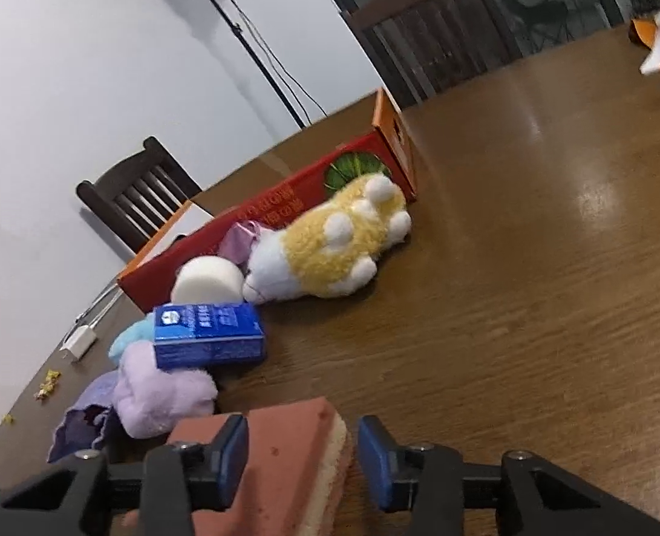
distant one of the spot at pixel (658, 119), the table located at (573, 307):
the spot at pixel (658, 119)
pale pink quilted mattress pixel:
pale pink quilted mattress not found
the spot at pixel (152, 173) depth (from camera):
1207 millimetres
